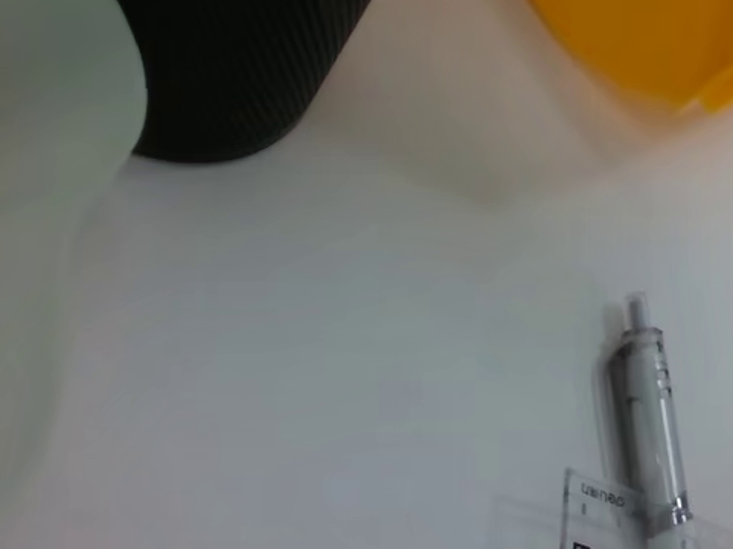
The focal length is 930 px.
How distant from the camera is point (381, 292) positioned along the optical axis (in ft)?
0.77

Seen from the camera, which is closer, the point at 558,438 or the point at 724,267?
the point at 558,438

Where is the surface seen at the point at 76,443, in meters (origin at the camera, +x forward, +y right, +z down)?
(0.193, -0.059, 0.035)

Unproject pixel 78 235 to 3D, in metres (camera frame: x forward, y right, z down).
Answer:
(0.211, -0.065, -0.009)

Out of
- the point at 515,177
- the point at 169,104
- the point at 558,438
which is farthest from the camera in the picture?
the point at 515,177

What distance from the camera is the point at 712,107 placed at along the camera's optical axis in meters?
0.26

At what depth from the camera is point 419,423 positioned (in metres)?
0.22

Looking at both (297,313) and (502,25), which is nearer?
(297,313)

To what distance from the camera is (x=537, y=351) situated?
24.4cm

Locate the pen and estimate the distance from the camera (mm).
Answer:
(646, 421), 236 mm

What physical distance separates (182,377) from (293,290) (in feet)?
0.12

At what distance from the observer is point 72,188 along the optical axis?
0.16 m

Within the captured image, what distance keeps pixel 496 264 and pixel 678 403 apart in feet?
0.21

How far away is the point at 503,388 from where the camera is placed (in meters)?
0.24

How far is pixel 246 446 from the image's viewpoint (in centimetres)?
20.5

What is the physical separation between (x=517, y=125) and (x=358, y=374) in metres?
0.10

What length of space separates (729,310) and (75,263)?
0.18m

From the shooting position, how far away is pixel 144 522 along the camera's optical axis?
19.2cm
